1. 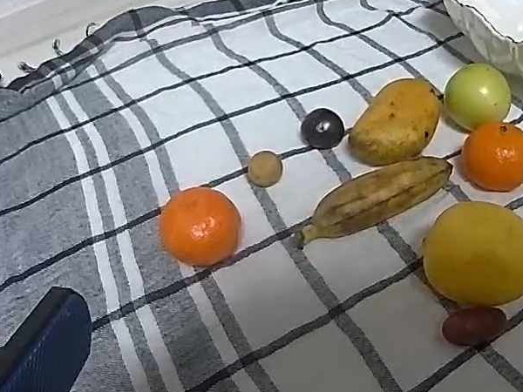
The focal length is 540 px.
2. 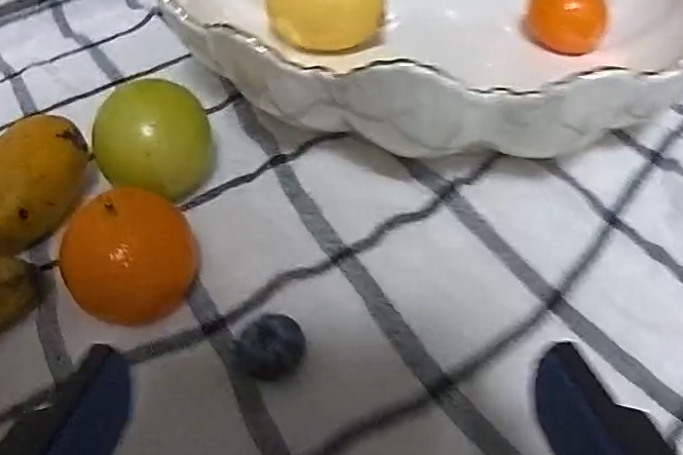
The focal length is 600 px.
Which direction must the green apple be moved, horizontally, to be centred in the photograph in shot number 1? Left.
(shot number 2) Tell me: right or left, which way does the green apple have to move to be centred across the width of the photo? Right.
